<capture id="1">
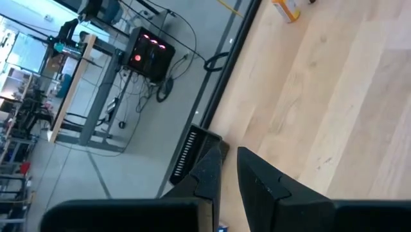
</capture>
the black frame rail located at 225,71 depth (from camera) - 0.5 meters
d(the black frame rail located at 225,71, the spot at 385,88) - 0.3 meters
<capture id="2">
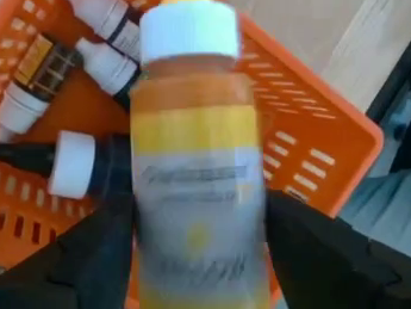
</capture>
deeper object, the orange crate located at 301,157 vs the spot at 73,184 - the orange crate located at 301,157
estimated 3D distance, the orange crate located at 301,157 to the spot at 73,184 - 0.1 meters
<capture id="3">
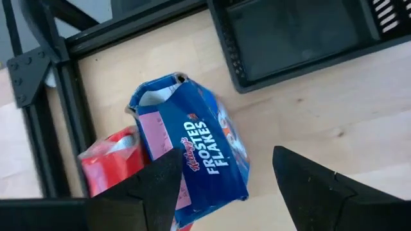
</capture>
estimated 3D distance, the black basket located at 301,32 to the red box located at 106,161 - 0.2 meters
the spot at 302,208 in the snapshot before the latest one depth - 0.1 meters
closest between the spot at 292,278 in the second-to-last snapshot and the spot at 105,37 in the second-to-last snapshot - the spot at 292,278 in the second-to-last snapshot
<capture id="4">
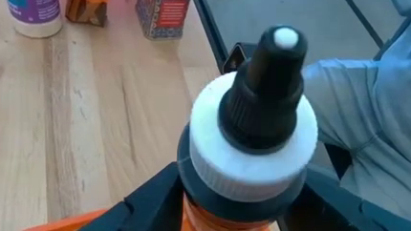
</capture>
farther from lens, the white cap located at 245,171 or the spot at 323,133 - the spot at 323,133
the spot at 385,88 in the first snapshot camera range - 0.3 meters
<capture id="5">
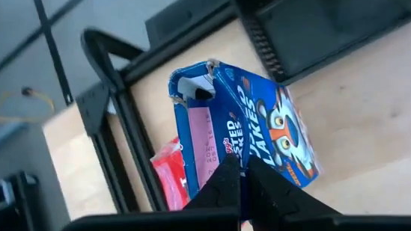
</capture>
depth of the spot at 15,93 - 1.8 meters
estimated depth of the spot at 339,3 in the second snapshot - 0.2 meters
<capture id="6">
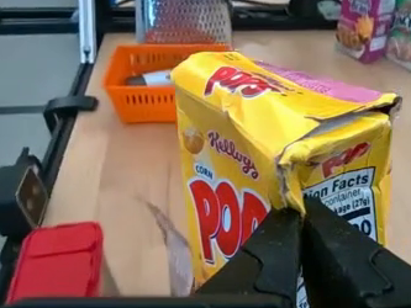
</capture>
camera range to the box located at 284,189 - 0.1 meters
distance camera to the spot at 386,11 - 0.6 meters
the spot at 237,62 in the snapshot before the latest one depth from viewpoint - 0.3 meters
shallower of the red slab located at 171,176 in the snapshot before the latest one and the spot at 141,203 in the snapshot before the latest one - the red slab located at 171,176 in the snapshot before the latest one
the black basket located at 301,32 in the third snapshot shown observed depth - 0.2 meters
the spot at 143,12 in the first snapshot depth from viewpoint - 3.2 meters
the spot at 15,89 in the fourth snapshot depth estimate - 0.3 meters
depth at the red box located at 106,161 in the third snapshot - 0.1 meters
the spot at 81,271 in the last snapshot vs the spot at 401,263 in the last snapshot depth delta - 0.2 meters
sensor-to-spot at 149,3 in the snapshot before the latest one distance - 1.3 meters
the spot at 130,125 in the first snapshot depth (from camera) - 2.8 meters
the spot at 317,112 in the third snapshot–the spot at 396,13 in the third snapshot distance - 0.1 meters
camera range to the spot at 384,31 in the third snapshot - 0.2 meters
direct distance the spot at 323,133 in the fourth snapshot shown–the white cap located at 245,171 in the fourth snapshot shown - 0.8 meters
